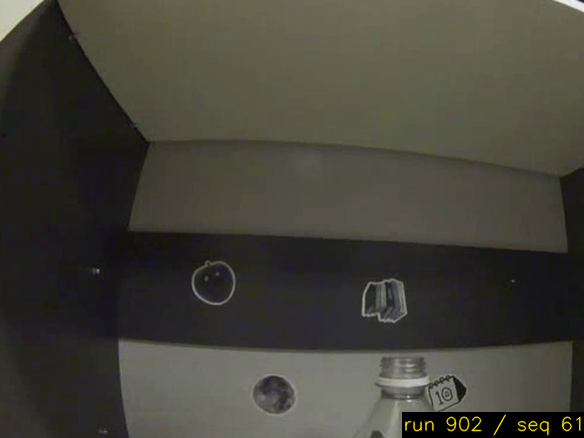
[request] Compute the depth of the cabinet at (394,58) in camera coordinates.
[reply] ~0.250 meters
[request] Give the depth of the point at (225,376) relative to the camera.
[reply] ~0.321 meters
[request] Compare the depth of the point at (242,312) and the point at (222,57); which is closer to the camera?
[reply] the point at (222,57)
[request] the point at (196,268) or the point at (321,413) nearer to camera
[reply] the point at (321,413)
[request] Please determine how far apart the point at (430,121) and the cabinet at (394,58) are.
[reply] ~0.098 meters
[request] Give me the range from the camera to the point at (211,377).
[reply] ~0.321 meters
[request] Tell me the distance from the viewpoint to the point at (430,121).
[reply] ~0.325 meters
